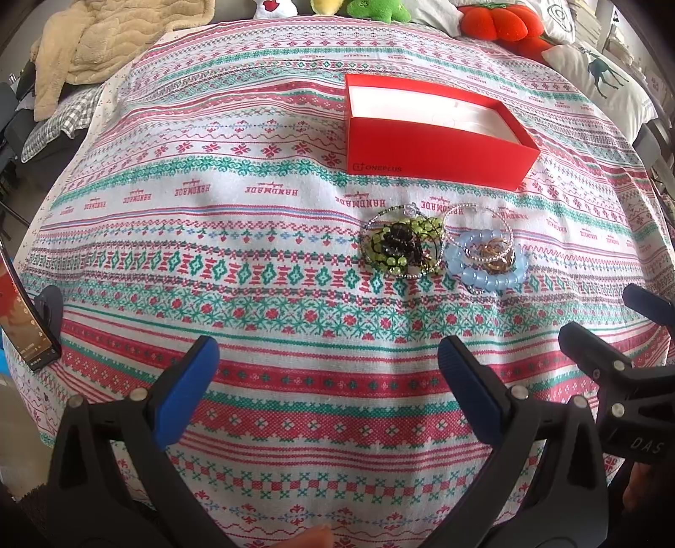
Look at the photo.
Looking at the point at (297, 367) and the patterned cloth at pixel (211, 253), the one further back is the patterned cloth at pixel (211, 253).
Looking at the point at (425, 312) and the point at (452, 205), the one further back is the point at (452, 205).
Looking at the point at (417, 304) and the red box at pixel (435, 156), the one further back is the red box at pixel (435, 156).
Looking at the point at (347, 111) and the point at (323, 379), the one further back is the point at (347, 111).
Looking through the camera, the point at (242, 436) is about 11.6 centimetres away.
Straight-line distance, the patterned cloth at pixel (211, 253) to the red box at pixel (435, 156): 19.0 centimetres.
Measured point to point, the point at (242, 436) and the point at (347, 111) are 24.1 centimetres apart.
